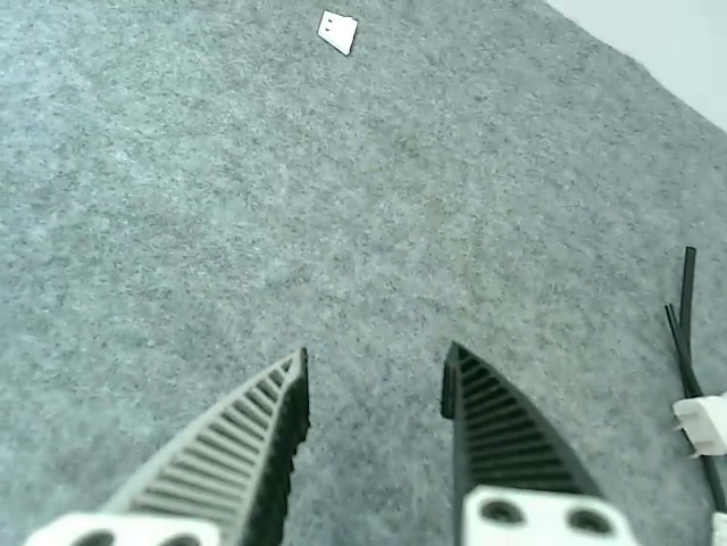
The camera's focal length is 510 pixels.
(1) Compute the depth of the small white scrap seen at column 337, row 31 in camera coordinates.
Solution: It's about 29.2 cm away.
(2) I'd like the distance from the camera to point column 67, row 192.
Solution: Close to 20.8 cm.
(3) Is point column 22, row 38 further away from the camera than point column 708, row 251?
Solution: No.
(4) Work out how far point column 528, row 178 is from the camera's viewpoint.
Solution: It's about 27.8 cm away.
(5) Checking: how far is point column 527, row 527 from my camera right now?
Solution: That's 7.2 cm.
